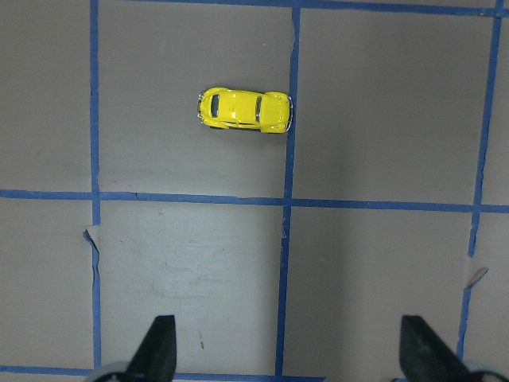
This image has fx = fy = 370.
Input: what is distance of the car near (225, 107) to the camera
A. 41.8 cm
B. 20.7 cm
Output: A
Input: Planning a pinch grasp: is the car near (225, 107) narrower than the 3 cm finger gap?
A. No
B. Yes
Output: A
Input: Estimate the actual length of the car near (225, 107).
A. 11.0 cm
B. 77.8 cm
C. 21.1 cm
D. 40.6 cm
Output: A
